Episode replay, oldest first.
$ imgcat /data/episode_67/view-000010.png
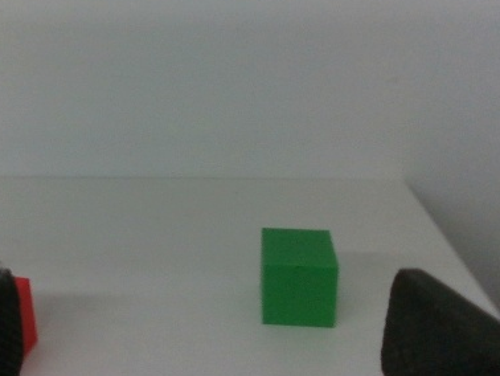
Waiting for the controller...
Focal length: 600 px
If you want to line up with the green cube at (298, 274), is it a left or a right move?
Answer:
Right
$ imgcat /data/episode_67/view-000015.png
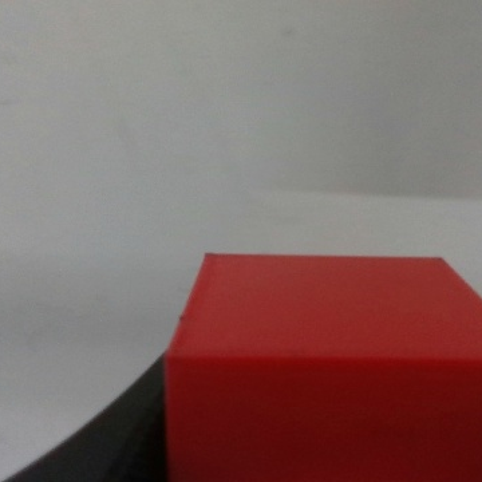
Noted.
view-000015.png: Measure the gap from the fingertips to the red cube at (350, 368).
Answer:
Roughly 2.5 centimeters
